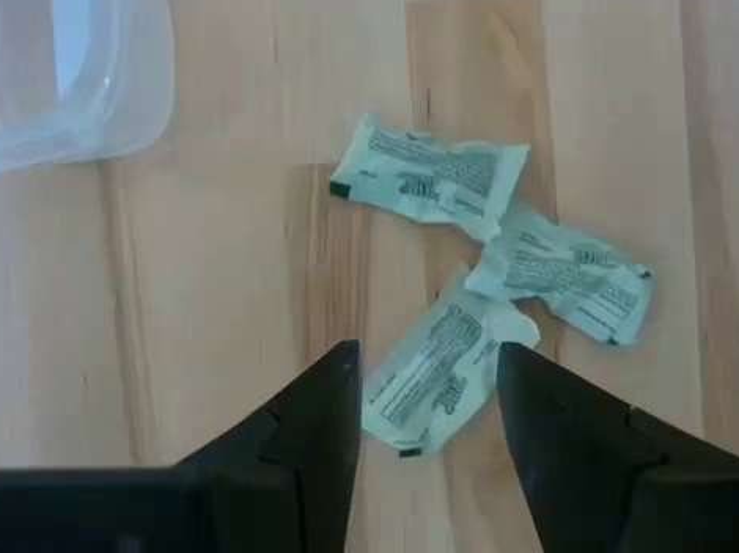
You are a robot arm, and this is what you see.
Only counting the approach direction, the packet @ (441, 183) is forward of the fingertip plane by 58 mm.
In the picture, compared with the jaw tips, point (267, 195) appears higher.
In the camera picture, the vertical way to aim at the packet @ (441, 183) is up.
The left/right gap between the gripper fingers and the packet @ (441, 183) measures 7 mm to the right.
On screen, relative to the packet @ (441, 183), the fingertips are lower.
